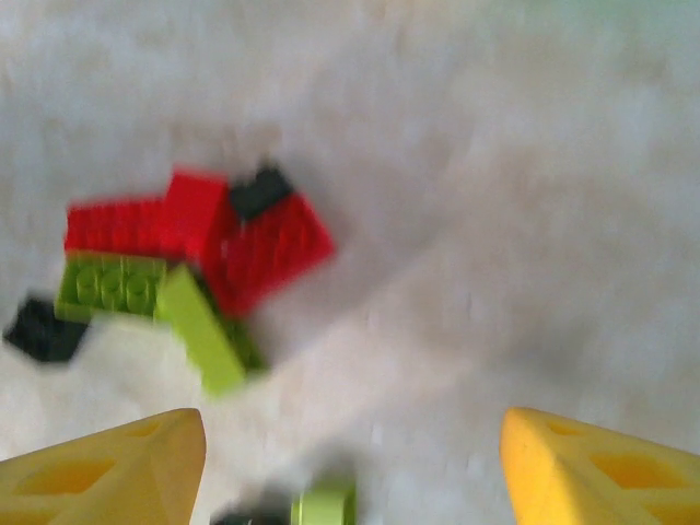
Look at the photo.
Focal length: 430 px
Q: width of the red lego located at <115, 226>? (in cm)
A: My estimate is 3.0 cm.
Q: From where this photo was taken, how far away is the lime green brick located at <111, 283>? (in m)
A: It's roughly 0.233 m from the lens.
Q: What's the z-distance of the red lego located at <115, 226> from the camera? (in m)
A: Looks like 0.236 m.
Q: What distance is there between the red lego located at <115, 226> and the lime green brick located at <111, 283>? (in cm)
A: I get 3.2 cm.
